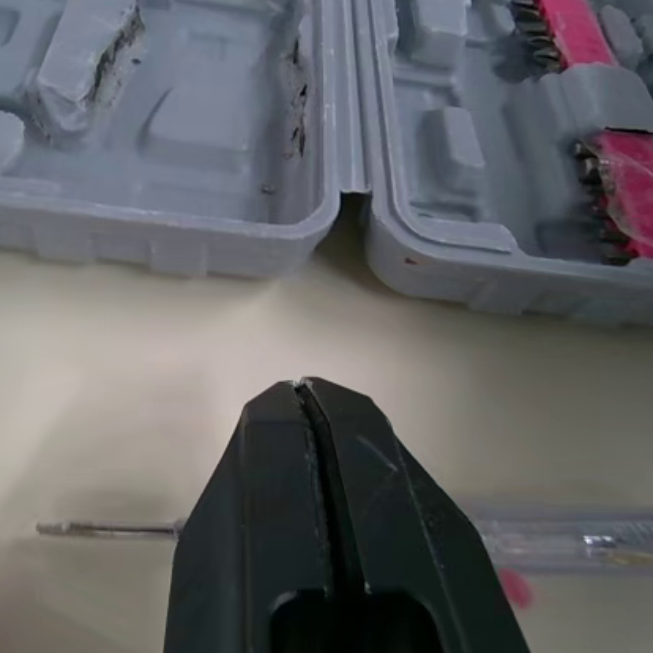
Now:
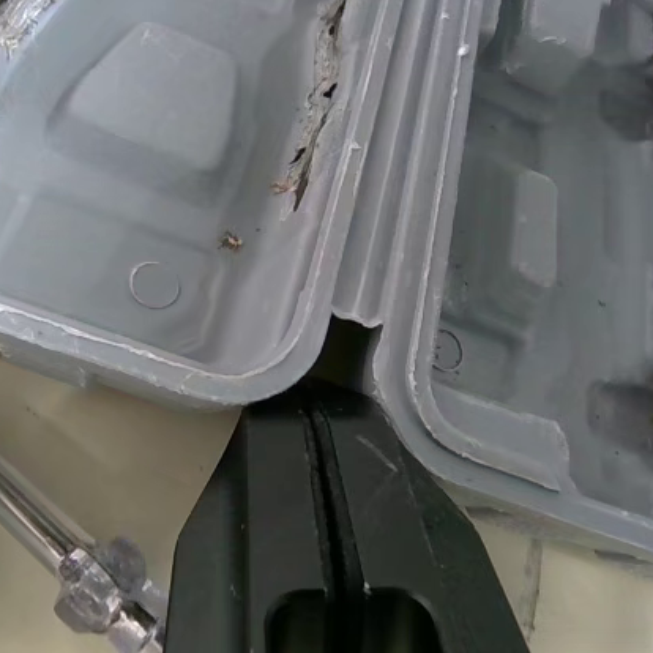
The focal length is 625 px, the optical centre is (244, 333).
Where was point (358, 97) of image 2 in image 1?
moved
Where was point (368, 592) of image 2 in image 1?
on the gripper
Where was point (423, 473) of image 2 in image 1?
on the gripper
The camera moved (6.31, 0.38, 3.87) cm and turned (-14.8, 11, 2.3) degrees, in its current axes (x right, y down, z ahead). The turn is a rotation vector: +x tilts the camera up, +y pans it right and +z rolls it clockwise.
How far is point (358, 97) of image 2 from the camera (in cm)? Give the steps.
In image 1: it moved, so can't triangulate
Depth by eye ≈ 9.8 cm
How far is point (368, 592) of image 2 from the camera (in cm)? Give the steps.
In image 1: it moves with the camera, so can't triangulate
Depth by eye ≈ 5.6 cm
